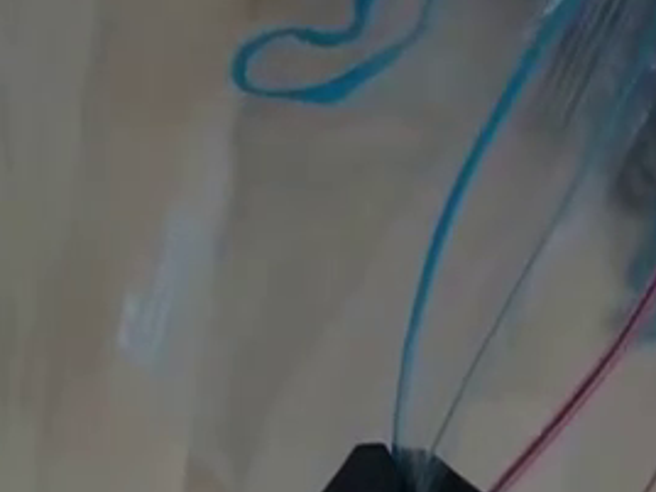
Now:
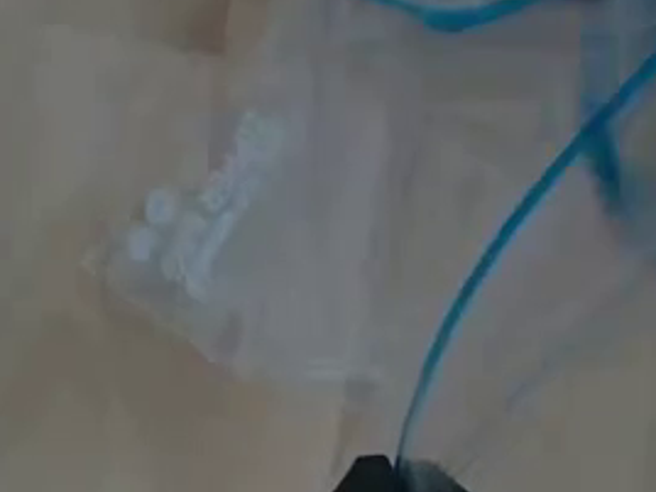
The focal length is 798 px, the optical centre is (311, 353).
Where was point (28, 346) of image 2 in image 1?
out of view
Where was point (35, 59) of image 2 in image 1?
out of view
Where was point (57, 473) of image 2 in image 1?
out of view
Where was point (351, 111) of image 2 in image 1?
[211, 10]
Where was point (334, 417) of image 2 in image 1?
[204, 270]
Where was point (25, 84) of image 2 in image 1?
out of view
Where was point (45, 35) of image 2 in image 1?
out of view
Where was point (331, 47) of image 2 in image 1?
out of view
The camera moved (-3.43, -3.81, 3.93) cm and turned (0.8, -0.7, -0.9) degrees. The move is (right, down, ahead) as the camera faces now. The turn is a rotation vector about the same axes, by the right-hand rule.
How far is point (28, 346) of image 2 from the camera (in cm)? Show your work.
In image 1: out of view, so can't triangulate
Estimated depth ≈ 18.5 cm
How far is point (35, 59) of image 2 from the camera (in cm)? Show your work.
In image 1: out of view, so can't triangulate
Estimated depth ≈ 17.9 cm
